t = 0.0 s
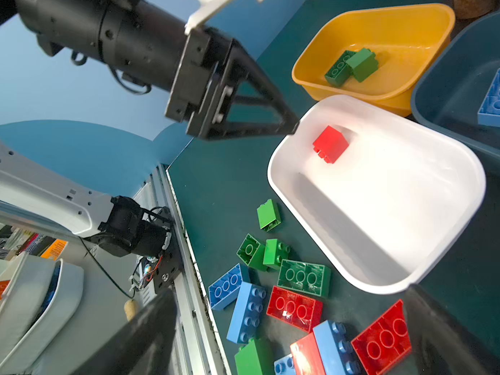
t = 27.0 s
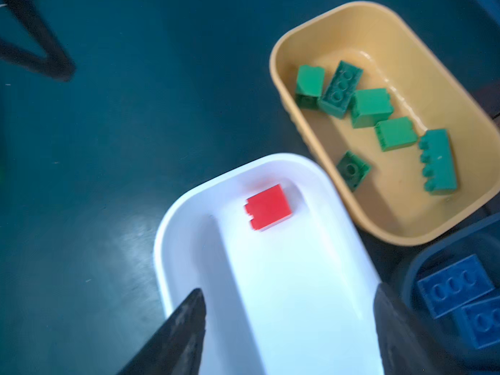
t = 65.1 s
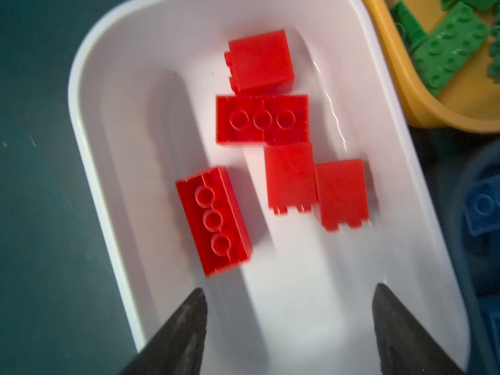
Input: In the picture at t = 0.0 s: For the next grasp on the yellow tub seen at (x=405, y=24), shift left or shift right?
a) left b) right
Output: b
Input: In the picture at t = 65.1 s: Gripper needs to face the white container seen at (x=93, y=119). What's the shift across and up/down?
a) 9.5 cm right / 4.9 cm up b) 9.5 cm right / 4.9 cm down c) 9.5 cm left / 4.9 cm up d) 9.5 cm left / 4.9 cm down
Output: c
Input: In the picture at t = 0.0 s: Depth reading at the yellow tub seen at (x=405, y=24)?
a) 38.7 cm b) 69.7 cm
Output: a
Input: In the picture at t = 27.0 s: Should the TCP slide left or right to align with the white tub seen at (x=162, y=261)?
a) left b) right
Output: a
